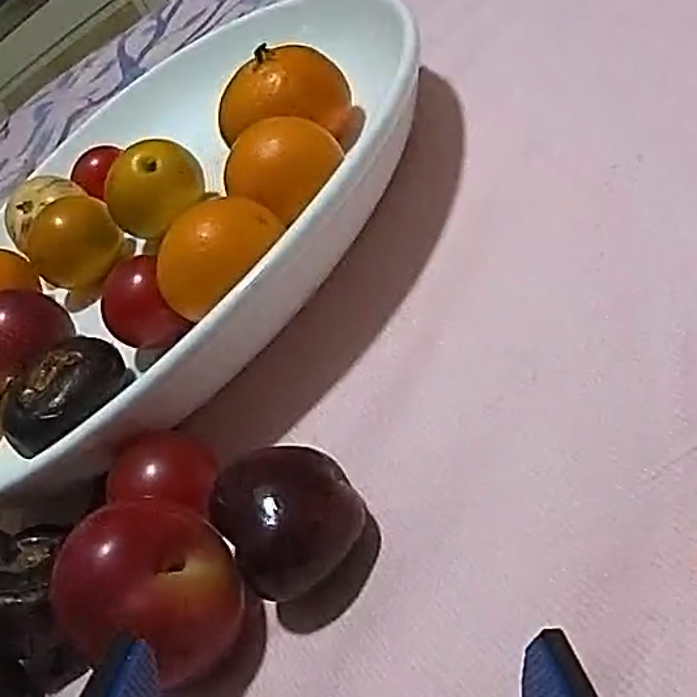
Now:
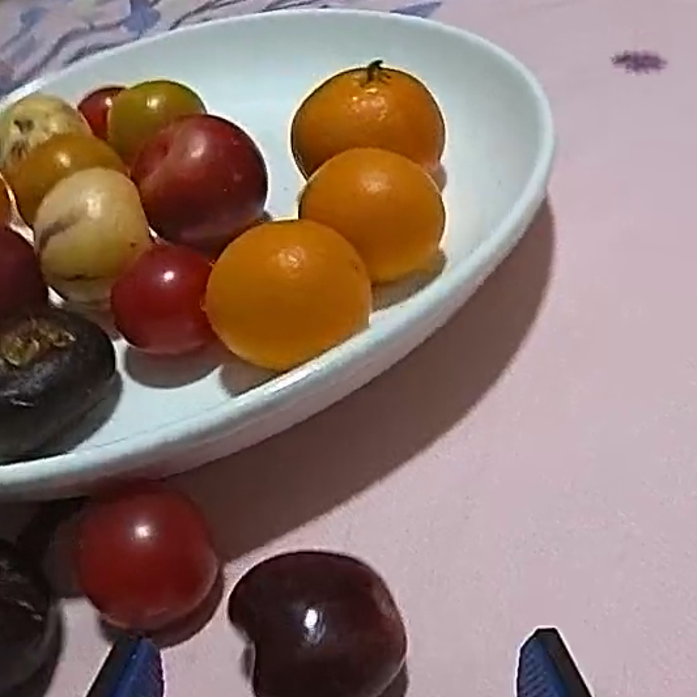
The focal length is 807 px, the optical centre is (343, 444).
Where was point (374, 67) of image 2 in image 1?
[261, 51]
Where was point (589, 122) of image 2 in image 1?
[496, 22]
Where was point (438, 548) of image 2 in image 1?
[382, 419]
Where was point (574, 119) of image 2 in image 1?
[482, 25]
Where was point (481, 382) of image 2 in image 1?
[410, 274]
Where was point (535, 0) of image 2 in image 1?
out of view
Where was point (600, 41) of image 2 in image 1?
out of view
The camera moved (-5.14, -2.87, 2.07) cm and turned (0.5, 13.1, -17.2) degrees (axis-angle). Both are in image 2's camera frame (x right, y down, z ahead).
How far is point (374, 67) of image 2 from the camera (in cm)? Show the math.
Match in image 1: (261, 51)
Lens distortion: too large to triangulate
Estimated depth ≈ 21.7 cm
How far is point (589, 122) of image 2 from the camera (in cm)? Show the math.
Match in image 1: (496, 22)
Lens distortion: too large to triangulate
Estimated depth ≈ 27.6 cm
